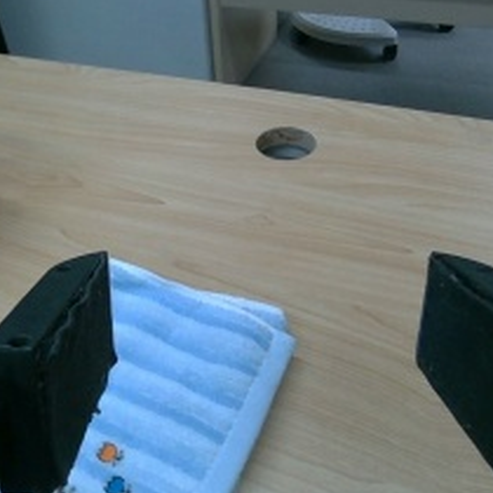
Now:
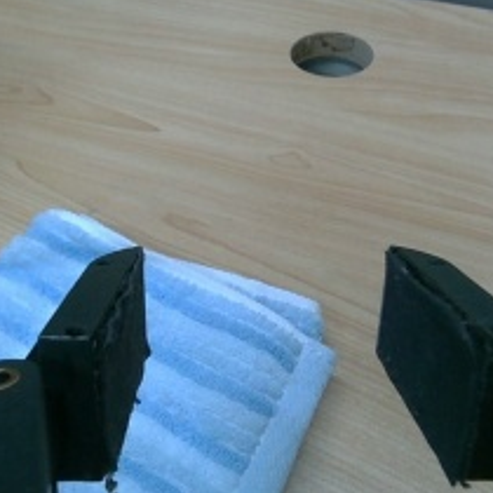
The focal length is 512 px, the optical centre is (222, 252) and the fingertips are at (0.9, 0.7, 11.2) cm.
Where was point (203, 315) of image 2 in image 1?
[209, 320]
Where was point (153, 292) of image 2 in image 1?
[172, 307]
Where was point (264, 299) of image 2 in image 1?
[247, 308]
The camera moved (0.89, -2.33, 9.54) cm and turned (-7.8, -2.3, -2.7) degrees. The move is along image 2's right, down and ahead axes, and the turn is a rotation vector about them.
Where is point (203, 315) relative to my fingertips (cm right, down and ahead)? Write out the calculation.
Match in image 1: (209, 320)
Lens distortion: small
With the camera's turn undone = (209, 320) rotated by (7.8, 2.3, 2.7) degrees = (228, 250)
Disparity in y = 250 - 315 = -65 px
Pixels from centre = 250 - 252 = -2 px
Depth = (focal length · move down - pixels from centre · move ahead) / disparity = (512 · (-2.33) - (-2) · 9.54) / (-65) = (-1192.96 - (-19.08)) / (-65) = -1173.88 / (-65) = 18.1 cm
Right of the camera = (x - centre x) · depth / focal length = (203 - 222) · 18.1 / 512 = -0.7 cm
Down from the camera = (y - centre y) · depth / focal length = (315 - 252) · 18.1 / 512 = 2.2 cm
From the fingertips = (right, down, depth) - fingertips = (-0.7, 2.2, 18.1) - (0.9, 0.7, 11.2) = (-1.6, 1.5, 6.9) cm
Between the fingers? no
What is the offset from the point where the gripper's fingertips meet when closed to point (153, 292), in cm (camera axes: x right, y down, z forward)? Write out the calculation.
Match in image 1: (172, 307)
Lens distortion: small
With the camera's turn undone = (172, 307) rotated by (7.8, 2.3, 2.7) degrees = (192, 235)
Disparity in y = 235 - 292 = -57 px
Pixels from centre = 235 - 252 = -17 px
Depth = (focal length · move down - pixels from centre · move ahead) / disparity = (512 · (-2.33) - (-17) · 9.54) / (-57) = (-1192.96 - (-162.18)) / (-57) = -1030.78 / (-57) = 18.1 cm
Right of the camera = (x - centre x) · depth / focal length = (153 - 222) · 18.1 / 512 = -2.4 cm
Down from the camera = (y - centre y) · depth / focal length = (292 - 252) · 18.1 / 512 = 1.4 cm
From the fingertips = (right, down, depth) - fingertips = (-2.4, 1.4, 18.1) - (0.9, 0.7, 11.2) = (-3.3, 0.7, 6.9) cm
Between the fingers? no
